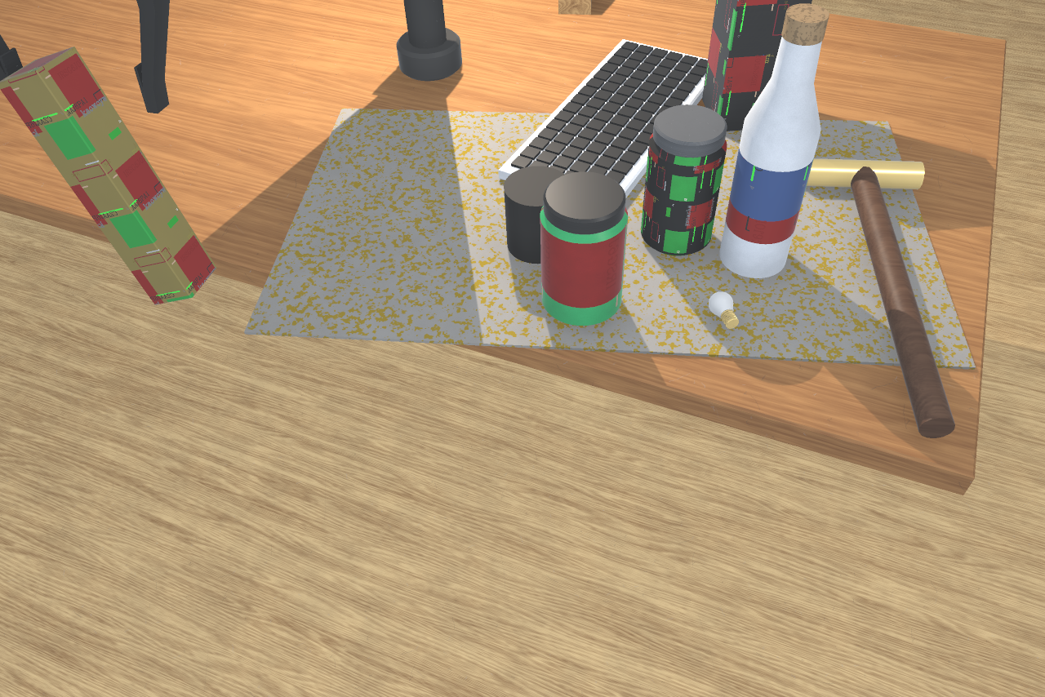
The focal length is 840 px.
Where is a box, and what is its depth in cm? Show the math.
Position in the image: (109, 174)
Edges: (80, 199), (145, 157)
Span in pixels = sqrt((145 - 80)^2 + (199 - 157)^2) = 77 px
Real span ≈ 5.5 cm
Depth = focal length * real span / span in pixels = 840 * 5.5 / 77 = 60.0 cm
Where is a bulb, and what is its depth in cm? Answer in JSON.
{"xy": [723, 308], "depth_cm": 70.4}
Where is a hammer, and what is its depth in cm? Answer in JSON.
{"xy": [894, 278], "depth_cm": 71.0}
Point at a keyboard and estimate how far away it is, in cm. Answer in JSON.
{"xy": [613, 114], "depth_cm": 91.3}
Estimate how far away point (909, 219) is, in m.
0.799
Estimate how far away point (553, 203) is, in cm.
64.6
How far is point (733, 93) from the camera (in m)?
0.874
